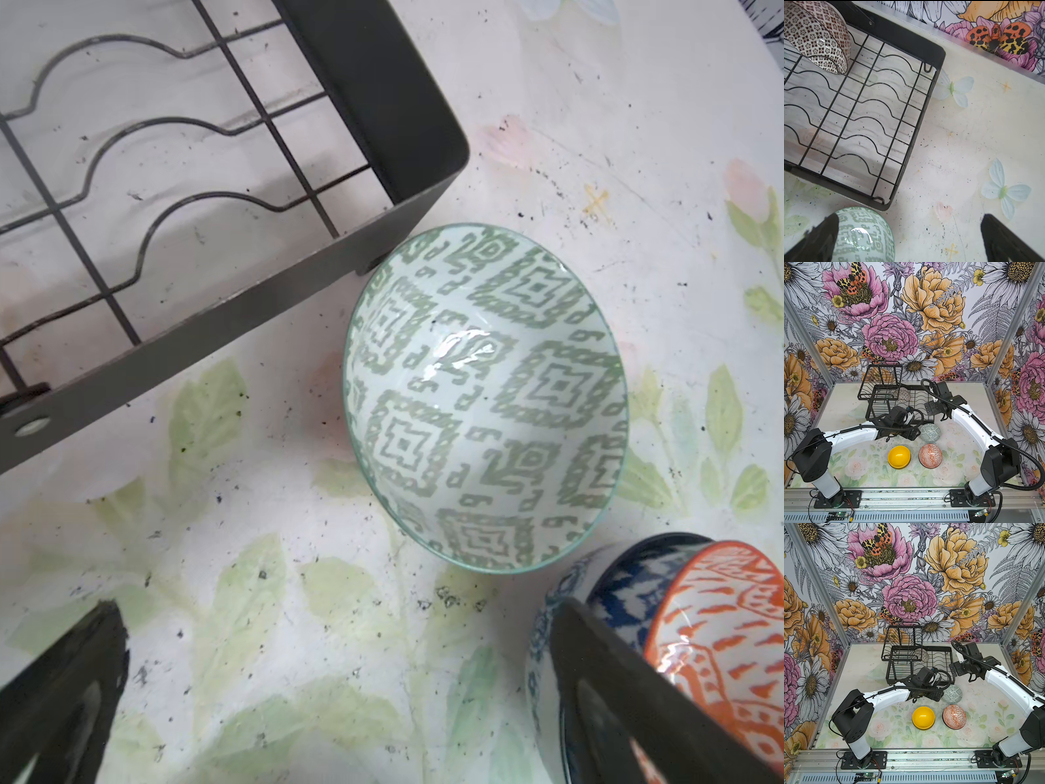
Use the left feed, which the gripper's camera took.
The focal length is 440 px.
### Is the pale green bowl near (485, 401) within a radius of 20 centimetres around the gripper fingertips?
Yep.

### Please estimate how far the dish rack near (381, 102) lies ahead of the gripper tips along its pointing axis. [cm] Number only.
13.7

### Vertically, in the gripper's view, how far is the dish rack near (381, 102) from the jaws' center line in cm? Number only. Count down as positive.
-10.1

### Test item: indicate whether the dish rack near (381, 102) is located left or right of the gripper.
right

